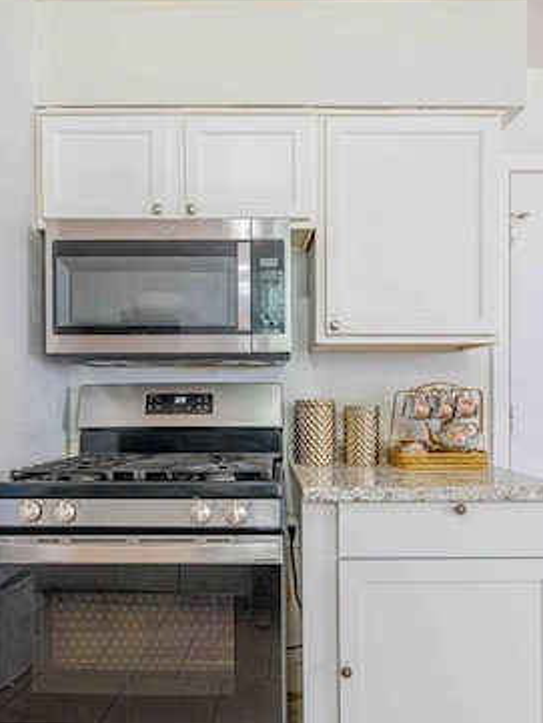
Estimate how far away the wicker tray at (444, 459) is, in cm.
221.1
